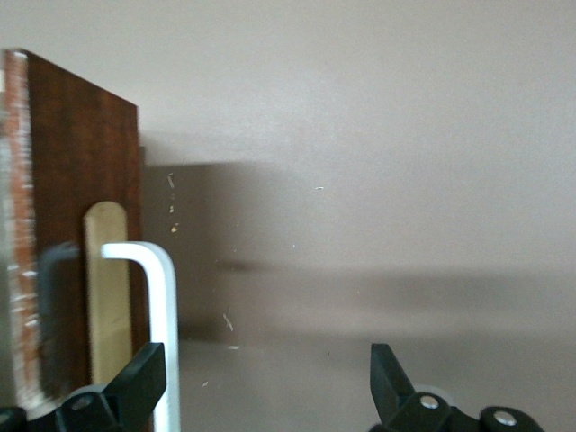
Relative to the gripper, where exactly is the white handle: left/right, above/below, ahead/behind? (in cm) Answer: 6.4 centimetres to the left, 4.3 centimetres up, 1.9 centimetres forward
